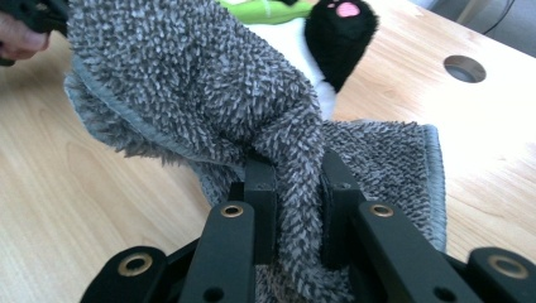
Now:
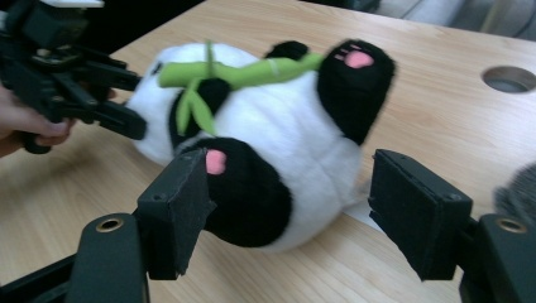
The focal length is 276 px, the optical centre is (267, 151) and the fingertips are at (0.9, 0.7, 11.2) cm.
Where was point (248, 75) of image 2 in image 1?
[242, 11]
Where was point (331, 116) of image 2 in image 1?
[316, 61]
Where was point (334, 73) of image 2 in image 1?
[325, 19]
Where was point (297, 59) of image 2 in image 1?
[290, 4]
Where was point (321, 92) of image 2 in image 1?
[309, 38]
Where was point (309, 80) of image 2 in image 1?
[297, 26]
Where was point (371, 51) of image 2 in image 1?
[358, 2]
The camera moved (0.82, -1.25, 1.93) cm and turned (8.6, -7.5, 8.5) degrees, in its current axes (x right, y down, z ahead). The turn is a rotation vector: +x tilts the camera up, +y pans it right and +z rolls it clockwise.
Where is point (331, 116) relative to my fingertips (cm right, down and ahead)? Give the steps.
Match in image 1: (316, 61)
Lens distortion: small, but the shift is too small to rely on once the turn is undone
Estimated depth ~ 17.6 cm
Right of the camera = (x - centre x) * depth / focal length = (331 - 267) * 17.6 / 276 = 4.1 cm
Down from the camera = (y - centre y) * depth / focal length = (116 - 151) * 17.6 / 276 = -2.2 cm
From the fingertips = (right, down, depth) - fingertips = (4.1, -2.2, 17.6) - (0.9, 0.7, 11.2) = (3.2, -2.9, 6.4) cm
Between the fingers? no
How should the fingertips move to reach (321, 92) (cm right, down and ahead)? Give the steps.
Match in image 1: (309, 38)
Lens distortion: small, but the shift is too small to rely on once the turn is undone
Estimated depth ~ 17.3 cm
Right of the camera = (x - centre x) * depth / focal length = (321 - 267) * 17.3 / 276 = 3.4 cm
Down from the camera = (y - centre y) * depth / focal length = (92 - 151) * 17.3 / 276 = -3.7 cm
From the fingertips = (right, down, depth) - fingertips = (3.4, -3.7, 17.3) - (0.9, 0.7, 11.2) = (2.5, -4.4, 6.1) cm
Between the fingers? no
